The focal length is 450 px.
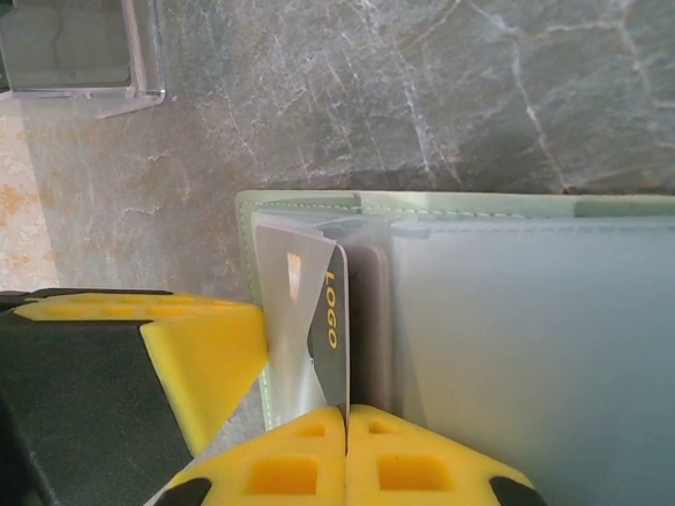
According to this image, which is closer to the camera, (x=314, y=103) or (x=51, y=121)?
(x=314, y=103)

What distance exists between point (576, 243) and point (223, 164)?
113mm

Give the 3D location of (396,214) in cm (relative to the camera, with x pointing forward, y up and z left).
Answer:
(9.1, 0.8, -1.2)

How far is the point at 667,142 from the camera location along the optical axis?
0.055m

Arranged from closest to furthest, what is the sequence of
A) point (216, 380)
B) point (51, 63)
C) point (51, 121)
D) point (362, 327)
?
point (362, 327) → point (216, 380) → point (51, 63) → point (51, 121)

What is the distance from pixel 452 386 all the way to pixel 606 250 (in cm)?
3.4

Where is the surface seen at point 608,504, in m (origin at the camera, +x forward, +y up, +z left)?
(0.062, -0.036, -0.038)

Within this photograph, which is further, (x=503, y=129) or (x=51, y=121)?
(x=51, y=121)

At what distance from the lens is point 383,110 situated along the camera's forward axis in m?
0.089

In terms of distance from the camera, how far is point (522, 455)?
0.070 metres

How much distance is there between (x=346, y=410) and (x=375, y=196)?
0.143 feet

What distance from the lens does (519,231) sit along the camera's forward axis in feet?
0.225

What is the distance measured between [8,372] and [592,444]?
0.110 metres

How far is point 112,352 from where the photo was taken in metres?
0.101

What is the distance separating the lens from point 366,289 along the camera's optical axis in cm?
8.9

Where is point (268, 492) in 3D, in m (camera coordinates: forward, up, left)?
(0.070, -0.037, 0.011)

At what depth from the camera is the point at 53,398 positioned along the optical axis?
98 mm

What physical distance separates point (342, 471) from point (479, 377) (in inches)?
1.06

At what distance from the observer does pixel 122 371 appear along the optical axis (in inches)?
4.03

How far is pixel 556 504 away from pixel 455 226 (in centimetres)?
4.6

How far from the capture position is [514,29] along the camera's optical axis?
0.219 ft

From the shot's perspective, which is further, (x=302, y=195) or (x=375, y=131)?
(x=302, y=195)

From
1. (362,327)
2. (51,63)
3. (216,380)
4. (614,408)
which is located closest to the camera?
(614,408)
